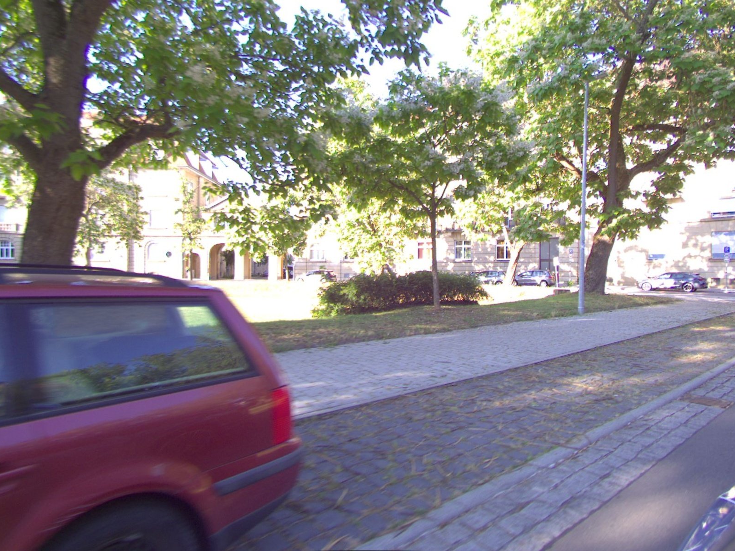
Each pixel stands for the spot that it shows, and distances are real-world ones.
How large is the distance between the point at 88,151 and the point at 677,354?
9.72 metres

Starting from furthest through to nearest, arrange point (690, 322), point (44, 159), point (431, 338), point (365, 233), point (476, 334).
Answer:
point (365, 233)
point (690, 322)
point (476, 334)
point (431, 338)
point (44, 159)

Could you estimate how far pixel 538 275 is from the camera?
4188cm

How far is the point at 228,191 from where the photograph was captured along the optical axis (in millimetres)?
10195

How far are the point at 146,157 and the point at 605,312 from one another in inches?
560

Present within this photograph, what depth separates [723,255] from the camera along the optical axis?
3670 cm

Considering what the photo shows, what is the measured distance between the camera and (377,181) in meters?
11.8

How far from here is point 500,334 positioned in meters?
9.52

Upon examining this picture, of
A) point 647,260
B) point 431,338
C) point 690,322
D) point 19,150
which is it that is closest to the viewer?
point 19,150

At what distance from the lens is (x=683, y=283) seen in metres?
34.0

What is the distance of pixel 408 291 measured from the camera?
1369cm

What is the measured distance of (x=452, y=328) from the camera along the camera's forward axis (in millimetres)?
10129

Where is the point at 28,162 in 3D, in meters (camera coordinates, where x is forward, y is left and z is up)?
(6.96, 5.20, 1.67)

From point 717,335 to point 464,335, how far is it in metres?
5.99

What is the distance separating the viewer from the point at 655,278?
35.3m

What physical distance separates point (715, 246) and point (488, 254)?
19.4 meters

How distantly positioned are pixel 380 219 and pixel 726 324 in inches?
880

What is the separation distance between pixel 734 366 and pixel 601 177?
14.2 metres

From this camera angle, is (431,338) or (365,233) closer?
(431,338)

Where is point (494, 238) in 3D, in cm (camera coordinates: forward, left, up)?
(4846, -1352, 385)

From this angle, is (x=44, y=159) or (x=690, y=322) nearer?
(x=44, y=159)

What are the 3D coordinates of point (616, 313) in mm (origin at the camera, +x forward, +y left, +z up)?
(13773, -7521, -1100)

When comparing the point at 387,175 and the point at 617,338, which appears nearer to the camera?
the point at 617,338
